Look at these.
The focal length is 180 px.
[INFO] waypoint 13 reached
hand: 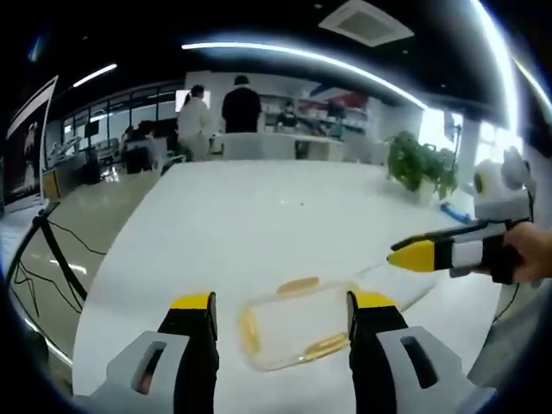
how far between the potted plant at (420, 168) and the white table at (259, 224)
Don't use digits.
sixty-six centimetres
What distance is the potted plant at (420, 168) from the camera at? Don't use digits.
fifty-seven centimetres
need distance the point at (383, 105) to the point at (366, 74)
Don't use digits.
one hundred nineteen centimetres
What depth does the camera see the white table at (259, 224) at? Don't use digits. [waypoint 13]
forty-three centimetres
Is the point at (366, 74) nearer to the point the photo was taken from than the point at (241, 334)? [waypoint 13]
no
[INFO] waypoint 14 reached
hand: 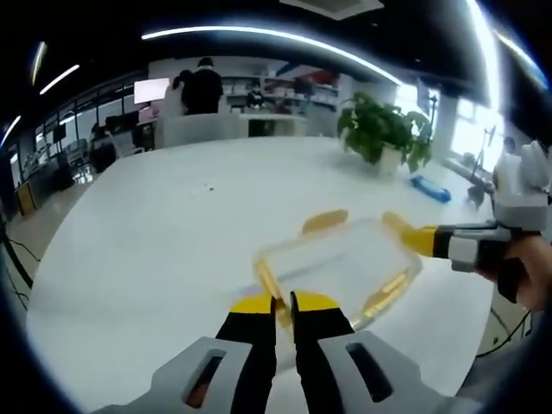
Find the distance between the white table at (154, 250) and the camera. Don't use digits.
twenty-four centimetres
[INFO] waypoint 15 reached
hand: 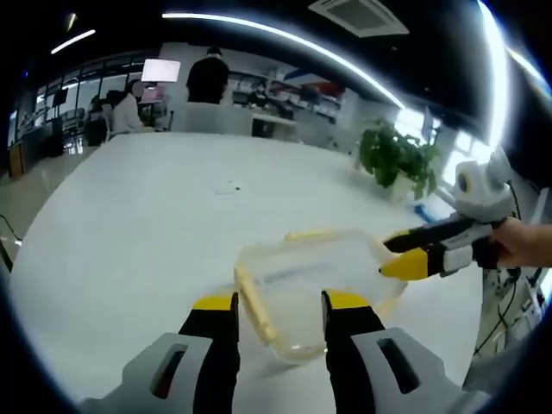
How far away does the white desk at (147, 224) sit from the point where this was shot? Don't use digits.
twenty-three centimetres
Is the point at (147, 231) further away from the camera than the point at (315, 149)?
no
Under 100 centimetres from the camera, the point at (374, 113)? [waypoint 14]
yes
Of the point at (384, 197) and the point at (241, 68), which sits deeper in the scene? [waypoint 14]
the point at (241, 68)
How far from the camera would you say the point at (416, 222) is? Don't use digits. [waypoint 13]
forty-eight centimetres
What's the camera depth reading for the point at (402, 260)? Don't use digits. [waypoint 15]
fourteen centimetres
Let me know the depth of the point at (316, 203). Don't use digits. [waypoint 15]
forty-three centimetres
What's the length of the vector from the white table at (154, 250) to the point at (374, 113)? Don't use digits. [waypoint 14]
sixty-eight centimetres
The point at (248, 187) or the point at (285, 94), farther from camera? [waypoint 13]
the point at (285, 94)
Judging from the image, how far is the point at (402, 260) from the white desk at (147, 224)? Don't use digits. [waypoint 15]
thirty-four centimetres
